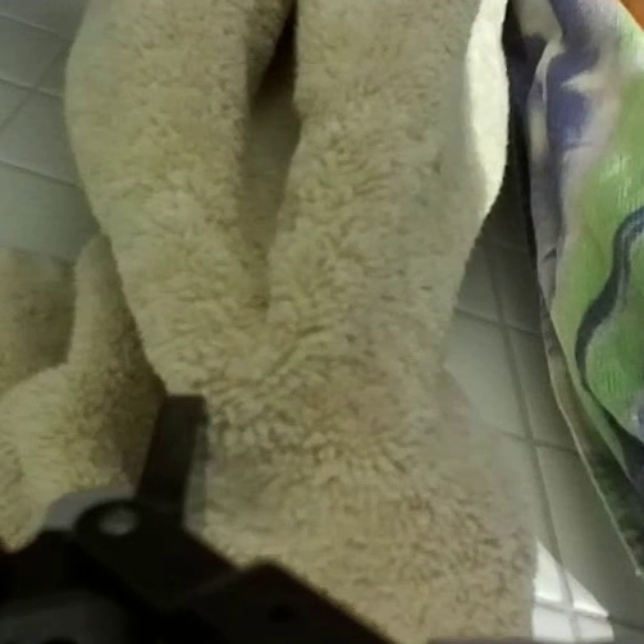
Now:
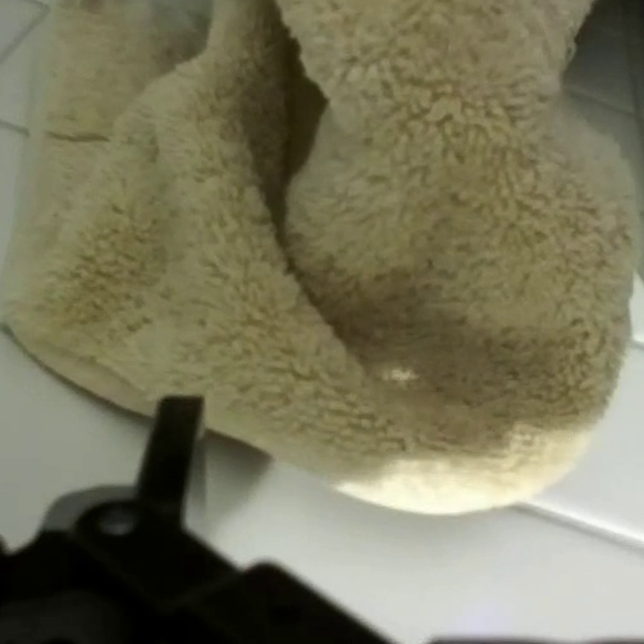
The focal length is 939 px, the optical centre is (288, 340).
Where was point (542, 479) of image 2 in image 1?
out of view
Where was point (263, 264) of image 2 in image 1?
hidden
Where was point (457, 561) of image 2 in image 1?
out of view
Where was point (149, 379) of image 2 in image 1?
out of view
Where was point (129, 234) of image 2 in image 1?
out of view
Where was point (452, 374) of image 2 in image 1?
out of view
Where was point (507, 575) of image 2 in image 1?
out of view
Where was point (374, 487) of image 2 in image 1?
out of view
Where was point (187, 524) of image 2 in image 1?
on the gripper
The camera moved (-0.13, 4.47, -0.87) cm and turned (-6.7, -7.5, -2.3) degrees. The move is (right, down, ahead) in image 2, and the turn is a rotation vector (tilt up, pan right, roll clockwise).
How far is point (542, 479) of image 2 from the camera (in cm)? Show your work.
Match in image 1: out of view, so can't triangulate
Depth: about 19.4 cm
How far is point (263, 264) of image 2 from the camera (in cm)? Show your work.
Match in image 1: hidden, so can't triangulate
Depth: about 20.0 cm
